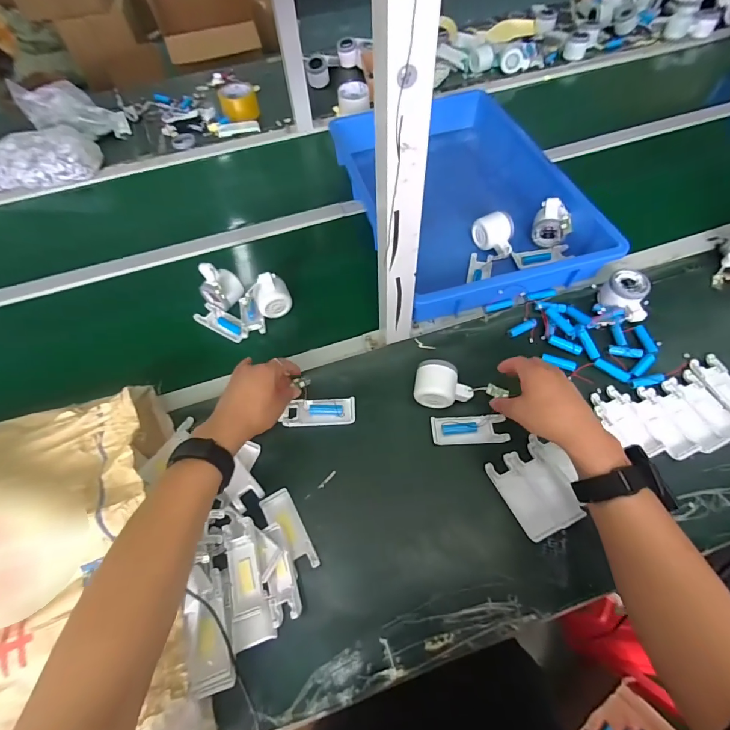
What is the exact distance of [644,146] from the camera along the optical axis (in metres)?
1.359

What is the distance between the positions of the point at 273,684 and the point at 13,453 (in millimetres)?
417

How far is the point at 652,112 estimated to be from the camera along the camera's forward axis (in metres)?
1.419

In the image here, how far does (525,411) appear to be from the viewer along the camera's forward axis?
441 millimetres

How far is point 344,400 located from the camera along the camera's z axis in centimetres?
57.4

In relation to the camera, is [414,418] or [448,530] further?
[414,418]

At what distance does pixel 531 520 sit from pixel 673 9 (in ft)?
6.153

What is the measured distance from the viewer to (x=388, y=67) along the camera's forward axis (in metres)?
0.295

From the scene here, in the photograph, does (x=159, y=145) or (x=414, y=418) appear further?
(x=159, y=145)

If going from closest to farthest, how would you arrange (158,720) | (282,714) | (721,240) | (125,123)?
1. (158,720)
2. (282,714)
3. (721,240)
4. (125,123)

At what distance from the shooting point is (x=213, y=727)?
1.298 feet

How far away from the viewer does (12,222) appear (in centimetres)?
115.4

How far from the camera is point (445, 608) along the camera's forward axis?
446mm

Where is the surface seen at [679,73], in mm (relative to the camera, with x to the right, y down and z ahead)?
(1091, -1012, 1327)

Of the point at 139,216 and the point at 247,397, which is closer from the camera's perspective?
the point at 247,397

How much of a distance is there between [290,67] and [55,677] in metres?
1.111

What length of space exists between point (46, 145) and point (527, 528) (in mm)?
1278

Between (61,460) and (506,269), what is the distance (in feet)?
2.458

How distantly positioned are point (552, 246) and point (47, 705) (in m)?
0.853

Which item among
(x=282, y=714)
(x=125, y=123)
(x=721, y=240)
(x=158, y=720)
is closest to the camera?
(x=158, y=720)

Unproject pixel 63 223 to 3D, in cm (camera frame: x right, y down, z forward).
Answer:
(-97.2, -45.6, 123.2)

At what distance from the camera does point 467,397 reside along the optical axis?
56.0cm

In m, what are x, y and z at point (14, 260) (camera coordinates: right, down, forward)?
(-1.138, -0.341, 1.241)
